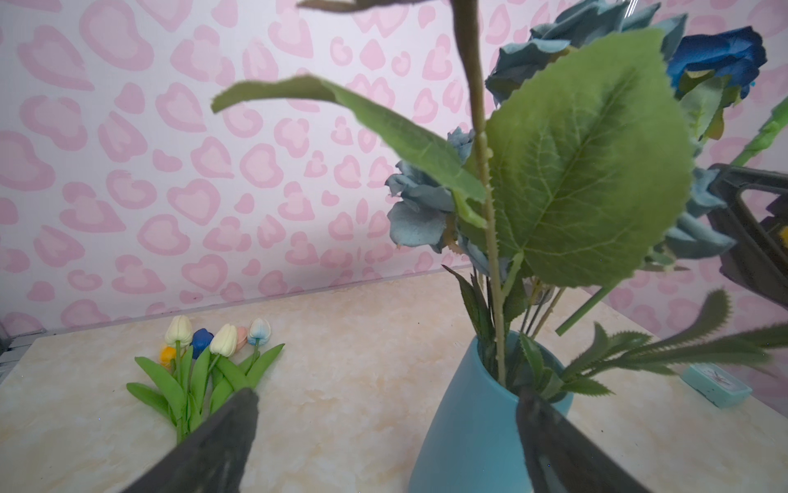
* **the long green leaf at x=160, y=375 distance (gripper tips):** 39 cm
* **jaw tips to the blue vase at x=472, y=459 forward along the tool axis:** 5 cm
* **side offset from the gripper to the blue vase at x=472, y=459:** right 7 cm
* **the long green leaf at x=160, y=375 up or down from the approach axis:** down
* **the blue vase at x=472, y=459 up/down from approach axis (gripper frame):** down 14 cm
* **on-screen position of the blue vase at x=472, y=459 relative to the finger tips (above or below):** below
